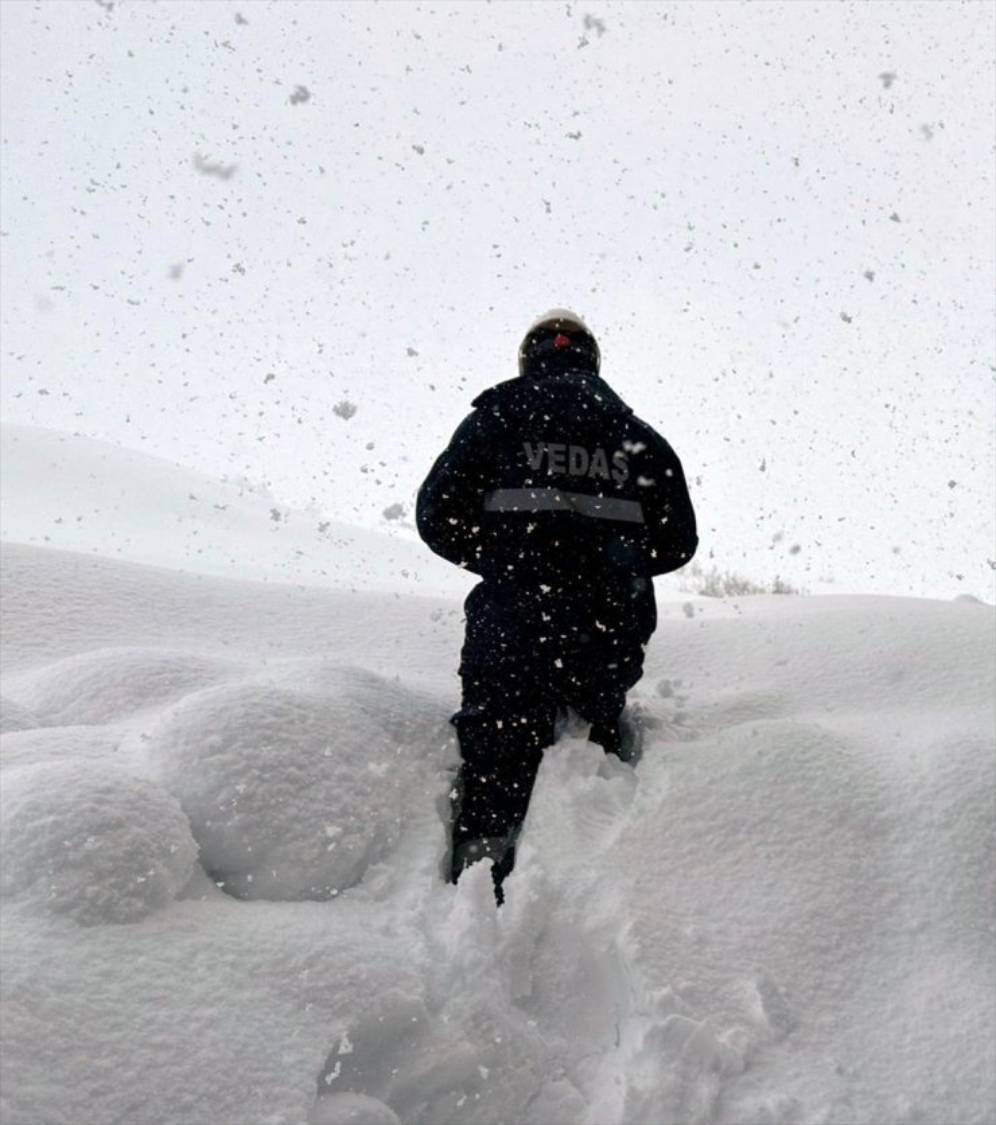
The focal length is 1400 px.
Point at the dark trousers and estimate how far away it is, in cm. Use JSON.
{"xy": [529, 696], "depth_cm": 353.4}
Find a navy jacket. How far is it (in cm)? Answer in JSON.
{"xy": [559, 493], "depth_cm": 369.7}
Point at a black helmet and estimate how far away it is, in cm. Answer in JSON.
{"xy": [557, 346], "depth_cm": 406.1}
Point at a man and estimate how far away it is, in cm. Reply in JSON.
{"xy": [547, 568], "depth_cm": 365.3}
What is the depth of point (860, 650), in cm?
427.7
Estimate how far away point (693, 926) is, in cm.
302.0
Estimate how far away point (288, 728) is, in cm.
318.9
